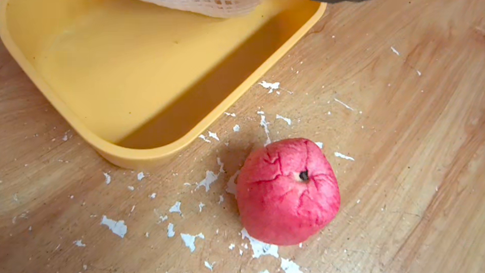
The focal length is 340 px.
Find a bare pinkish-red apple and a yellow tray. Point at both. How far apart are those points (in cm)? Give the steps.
Bare pinkish-red apple: pixel (285, 183), depth ≈ 21.3 cm
Yellow tray: pixel (139, 70), depth ≈ 29.4 cm
Offset in the image plane ≈ 13.0 cm
Depth offset = 29.4 − 21.3 = 8.1 cm
Straight-line distance = √(offset in the image plane² + depth offset²) = √(13.0² + 8.1²) = 15.3 cm
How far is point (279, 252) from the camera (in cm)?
25.9
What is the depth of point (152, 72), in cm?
29.6
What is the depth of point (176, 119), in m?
0.283
